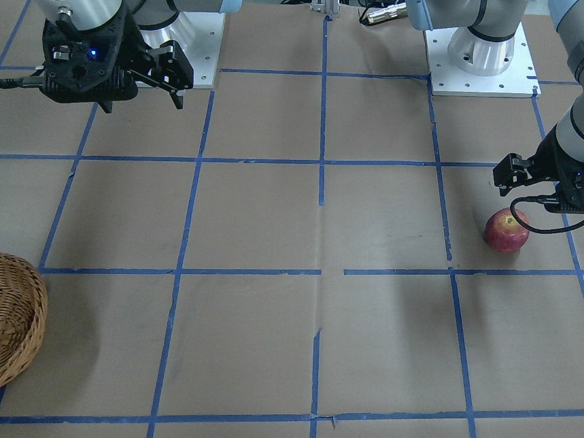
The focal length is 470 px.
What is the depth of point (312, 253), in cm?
86.7
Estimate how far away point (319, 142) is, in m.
0.99
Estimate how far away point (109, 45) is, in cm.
47.0
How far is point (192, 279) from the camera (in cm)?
83.3
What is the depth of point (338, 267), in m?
0.86
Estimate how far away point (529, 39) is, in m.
1.17
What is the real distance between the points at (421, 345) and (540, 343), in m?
0.20
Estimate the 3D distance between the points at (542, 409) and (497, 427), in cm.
8.2
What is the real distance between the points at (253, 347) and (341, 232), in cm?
25.8
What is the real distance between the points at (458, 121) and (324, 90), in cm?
30.6
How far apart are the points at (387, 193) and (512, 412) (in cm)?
44.0
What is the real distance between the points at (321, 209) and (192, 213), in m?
0.24
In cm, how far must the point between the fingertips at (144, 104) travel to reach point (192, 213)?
30.7
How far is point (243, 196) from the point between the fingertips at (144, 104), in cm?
32.6
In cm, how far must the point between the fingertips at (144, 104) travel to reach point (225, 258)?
32.7
